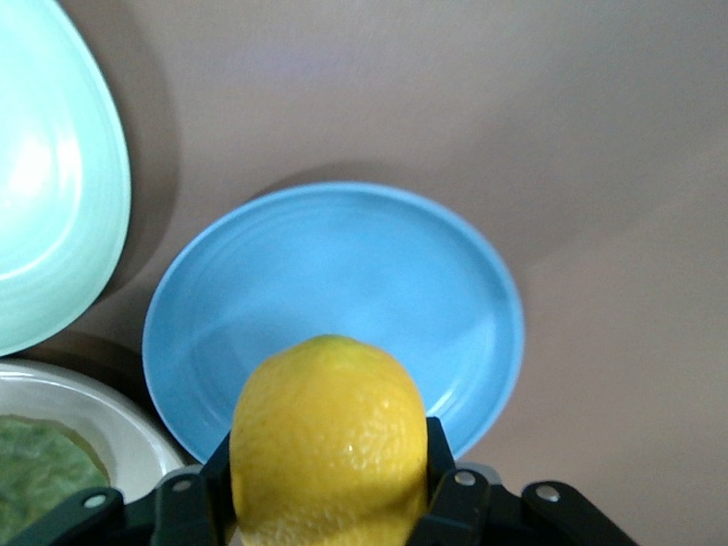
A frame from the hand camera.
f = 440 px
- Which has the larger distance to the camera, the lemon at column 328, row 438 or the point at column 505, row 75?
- the point at column 505, row 75
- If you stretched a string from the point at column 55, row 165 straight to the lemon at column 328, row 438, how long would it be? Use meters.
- 0.174 meters
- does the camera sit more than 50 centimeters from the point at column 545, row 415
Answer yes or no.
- no
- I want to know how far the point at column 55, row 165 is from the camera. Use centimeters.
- 19.1 centimeters
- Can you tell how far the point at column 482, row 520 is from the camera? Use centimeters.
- 9.6 centimeters
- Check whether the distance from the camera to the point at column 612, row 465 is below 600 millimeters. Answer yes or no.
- yes
